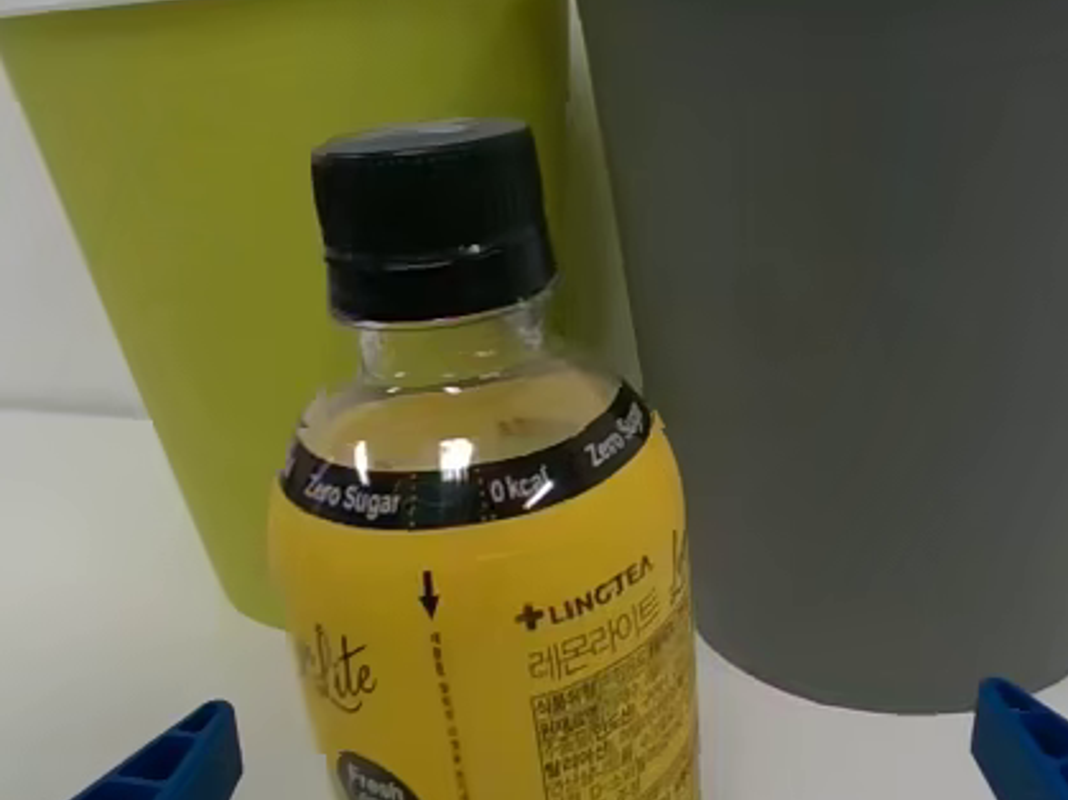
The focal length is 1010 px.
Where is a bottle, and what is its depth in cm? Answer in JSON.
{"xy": [495, 732], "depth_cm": 13.3}
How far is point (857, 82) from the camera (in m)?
0.228
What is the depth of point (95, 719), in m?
0.349
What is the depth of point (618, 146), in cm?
28.5
